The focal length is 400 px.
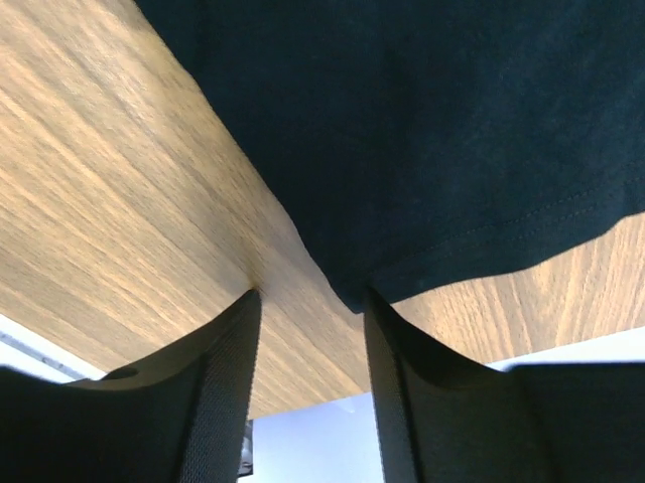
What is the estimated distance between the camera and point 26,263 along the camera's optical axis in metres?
0.133

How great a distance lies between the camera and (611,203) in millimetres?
127

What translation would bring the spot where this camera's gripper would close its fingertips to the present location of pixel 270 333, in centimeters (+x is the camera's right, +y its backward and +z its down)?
(-1.8, -2.3, 1.9)

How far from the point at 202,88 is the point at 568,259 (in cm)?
13.9

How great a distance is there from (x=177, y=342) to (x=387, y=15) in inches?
3.48

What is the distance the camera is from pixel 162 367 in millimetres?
77

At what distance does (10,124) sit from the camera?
9.7cm

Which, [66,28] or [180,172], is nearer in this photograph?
[66,28]

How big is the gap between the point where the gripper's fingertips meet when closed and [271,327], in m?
0.031

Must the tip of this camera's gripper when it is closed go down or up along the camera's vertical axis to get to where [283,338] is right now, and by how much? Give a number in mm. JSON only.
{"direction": "down", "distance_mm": 22}

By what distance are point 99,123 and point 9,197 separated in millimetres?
41

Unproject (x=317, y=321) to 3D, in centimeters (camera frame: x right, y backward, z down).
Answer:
(-0.3, -16.8, 3.2)

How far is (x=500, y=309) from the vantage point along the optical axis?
0.557 feet

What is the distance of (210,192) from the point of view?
0.116 metres

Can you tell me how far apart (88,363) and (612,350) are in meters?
0.257

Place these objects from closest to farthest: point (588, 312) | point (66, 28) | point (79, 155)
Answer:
point (66, 28) < point (79, 155) < point (588, 312)

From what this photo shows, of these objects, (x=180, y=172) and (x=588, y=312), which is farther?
(x=588, y=312)

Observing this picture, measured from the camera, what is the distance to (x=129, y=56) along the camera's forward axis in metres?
0.088

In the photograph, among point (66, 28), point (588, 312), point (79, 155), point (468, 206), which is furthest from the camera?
point (588, 312)

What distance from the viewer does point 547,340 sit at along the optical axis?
19.1 centimetres

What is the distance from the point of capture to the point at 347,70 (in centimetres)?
9.3

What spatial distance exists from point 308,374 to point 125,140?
0.143m

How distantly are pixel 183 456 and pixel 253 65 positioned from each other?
8.2 cm

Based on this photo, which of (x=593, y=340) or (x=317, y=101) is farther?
(x=593, y=340)

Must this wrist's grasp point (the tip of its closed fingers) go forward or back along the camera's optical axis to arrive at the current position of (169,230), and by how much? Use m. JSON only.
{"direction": "back", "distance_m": 0.023}

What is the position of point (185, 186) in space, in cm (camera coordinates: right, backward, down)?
(-4.0, -11.4, -1.7)

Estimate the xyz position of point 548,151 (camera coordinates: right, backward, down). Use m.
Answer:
(0.064, -0.113, -0.027)
